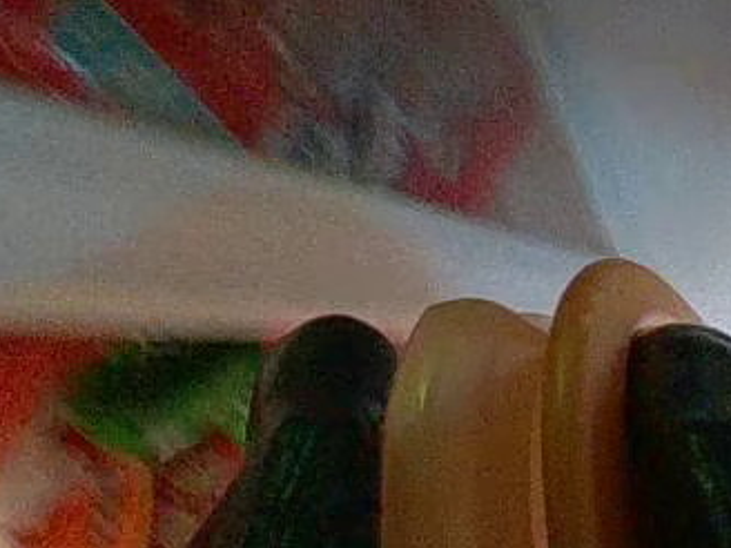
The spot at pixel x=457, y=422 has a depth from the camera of 0.08 metres.
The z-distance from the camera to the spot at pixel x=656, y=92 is 0.39 metres.
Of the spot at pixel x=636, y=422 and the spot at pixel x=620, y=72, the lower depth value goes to the spot at pixel x=636, y=422.
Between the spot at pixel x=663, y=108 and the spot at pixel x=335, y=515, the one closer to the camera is the spot at pixel x=335, y=515.
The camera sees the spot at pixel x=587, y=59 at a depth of 0.40 metres.
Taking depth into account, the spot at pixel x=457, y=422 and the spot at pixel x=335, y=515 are 0.02 metres apart.
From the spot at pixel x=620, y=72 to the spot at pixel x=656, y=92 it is 0.02 metres.
